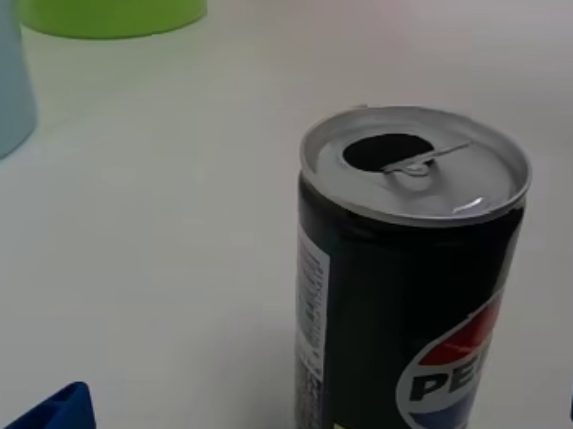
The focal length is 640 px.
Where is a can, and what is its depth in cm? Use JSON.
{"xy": [405, 250], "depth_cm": 13.1}
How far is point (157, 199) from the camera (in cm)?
31.0
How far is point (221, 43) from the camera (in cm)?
49.0
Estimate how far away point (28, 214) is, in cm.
29.5
